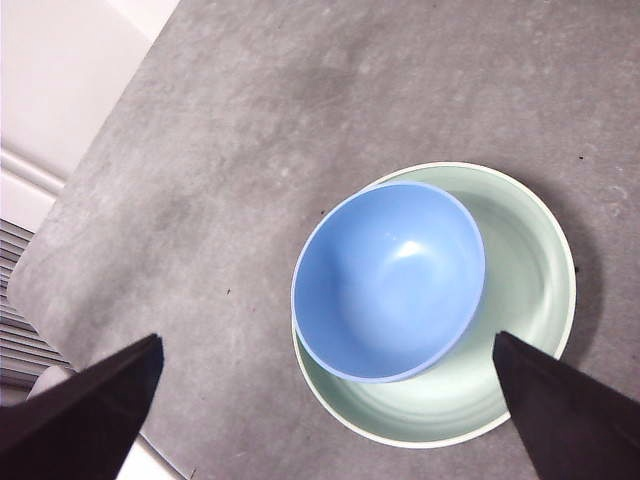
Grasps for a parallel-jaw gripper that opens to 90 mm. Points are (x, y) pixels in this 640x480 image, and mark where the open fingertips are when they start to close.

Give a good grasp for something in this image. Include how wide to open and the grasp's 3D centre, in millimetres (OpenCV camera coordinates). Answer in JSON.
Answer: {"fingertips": [[329, 377], [401, 276]], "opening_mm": 89, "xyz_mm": [27, 63, 322]}

